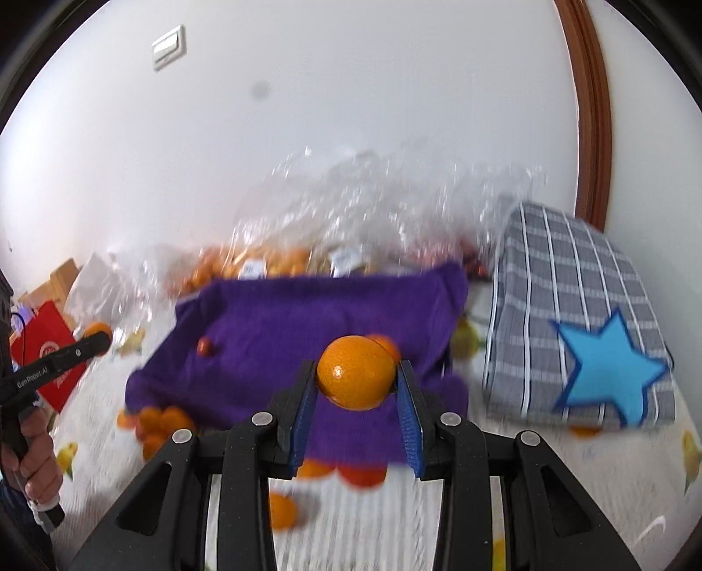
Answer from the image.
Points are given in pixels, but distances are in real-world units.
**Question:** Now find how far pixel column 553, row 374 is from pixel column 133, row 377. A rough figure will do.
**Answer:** 44 cm or so.

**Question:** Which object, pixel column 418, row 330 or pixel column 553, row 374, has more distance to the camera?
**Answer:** Pixel column 418, row 330.

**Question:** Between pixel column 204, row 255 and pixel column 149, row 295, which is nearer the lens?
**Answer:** Pixel column 149, row 295, it seems.

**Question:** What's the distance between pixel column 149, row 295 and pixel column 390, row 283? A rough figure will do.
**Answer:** 42 cm or so.

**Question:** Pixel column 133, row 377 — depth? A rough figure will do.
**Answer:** Roughly 23 cm from the viewpoint.

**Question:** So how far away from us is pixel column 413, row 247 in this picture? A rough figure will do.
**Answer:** 37 cm.

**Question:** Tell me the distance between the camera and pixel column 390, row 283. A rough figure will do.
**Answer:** Roughly 33 cm.

